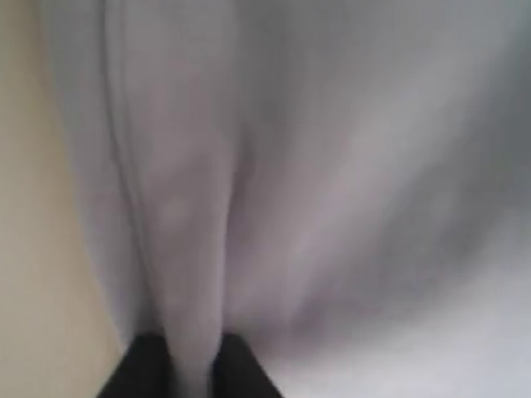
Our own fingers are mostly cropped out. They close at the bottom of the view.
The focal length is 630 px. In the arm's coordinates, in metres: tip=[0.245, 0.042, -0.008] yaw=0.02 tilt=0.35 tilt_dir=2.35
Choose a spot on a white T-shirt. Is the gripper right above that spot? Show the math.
White T-shirt: pixel (186, 259)
Spot straight below the gripper: (192, 386)
Error right in the picture ≈ -0.001 m
Error up in the picture ≈ 0.025 m
Picture right, in the arm's axes = (cos(yaw), sin(yaw)) = (cos(0.02), sin(0.02)) = (1.000, 0.020)
Picture up, in the arm's axes = (-sin(yaw), cos(yaw)) = (-0.020, 1.000)
Move = error right * picture right + error up * picture up = -0.001 * (1.000, 0.020) + 0.025 * (-0.020, 1.000) = (-0.002, 0.025) m
Target = tip + move = (0.245, 0.042) + (-0.002, 0.025) = (0.243, 0.067) m
Length of the move = sqrt((-0.002)^2 + 0.025^2) = 0.025 m
Lined up (within 0.02 m)? 0.025 >= 0.02, so no
